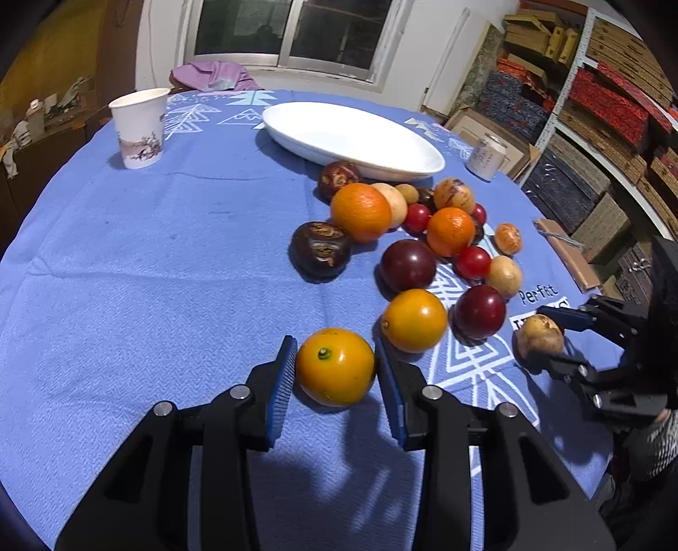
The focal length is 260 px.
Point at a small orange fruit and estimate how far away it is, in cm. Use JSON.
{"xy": [359, 207], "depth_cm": 17.8}
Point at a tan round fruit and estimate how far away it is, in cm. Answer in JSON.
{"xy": [504, 276], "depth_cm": 19.7}
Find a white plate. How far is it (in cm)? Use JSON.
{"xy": [323, 132], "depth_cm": 34.4}
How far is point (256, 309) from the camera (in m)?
0.147
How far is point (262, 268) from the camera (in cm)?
16.8
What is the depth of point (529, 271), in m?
0.260
